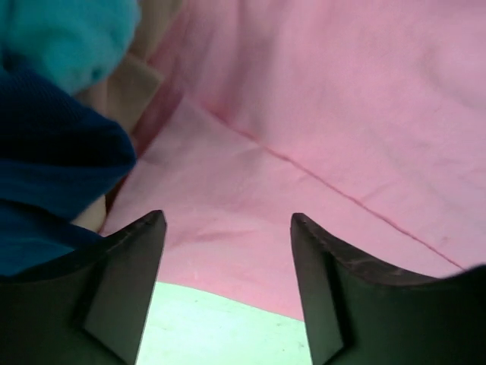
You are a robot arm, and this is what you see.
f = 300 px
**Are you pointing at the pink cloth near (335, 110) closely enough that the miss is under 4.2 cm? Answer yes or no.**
No.

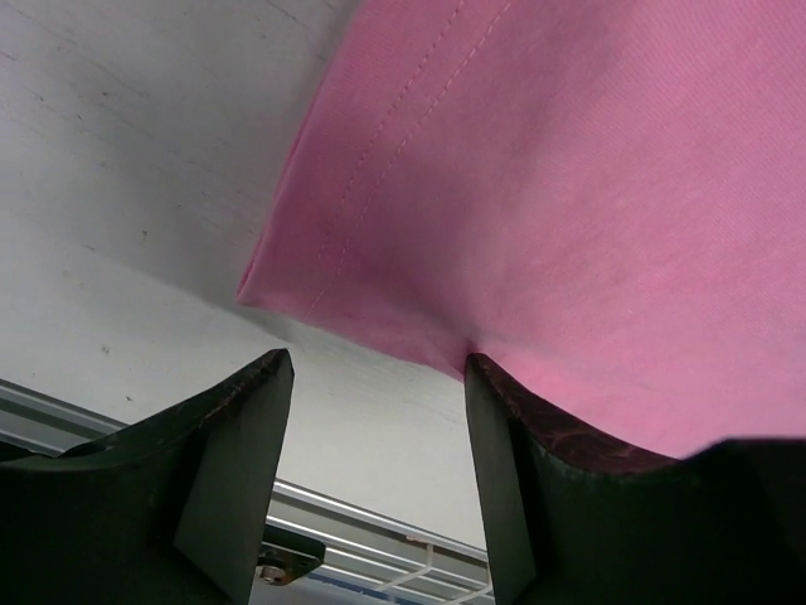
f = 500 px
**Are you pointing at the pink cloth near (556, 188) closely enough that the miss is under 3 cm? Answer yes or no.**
No.

